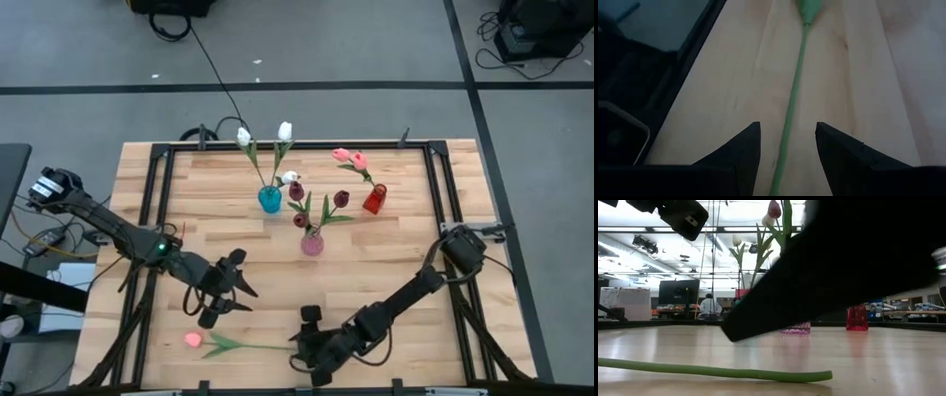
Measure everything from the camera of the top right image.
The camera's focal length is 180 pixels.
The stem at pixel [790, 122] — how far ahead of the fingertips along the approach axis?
0.027 m

